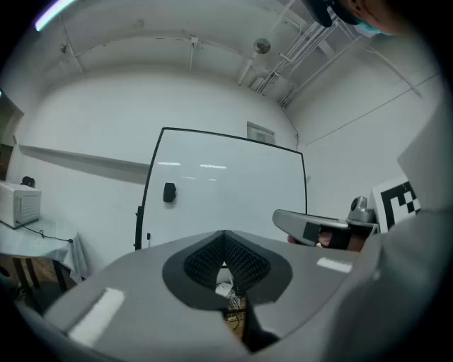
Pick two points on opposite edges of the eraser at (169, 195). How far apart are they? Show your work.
Actual size: about 12.0 cm
Endpoints: (169, 182), (169, 203)
Apparent size = 203 - 182 = 21 px
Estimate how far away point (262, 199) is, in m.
0.702
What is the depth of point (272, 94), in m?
1.565
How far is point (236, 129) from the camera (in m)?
1.151
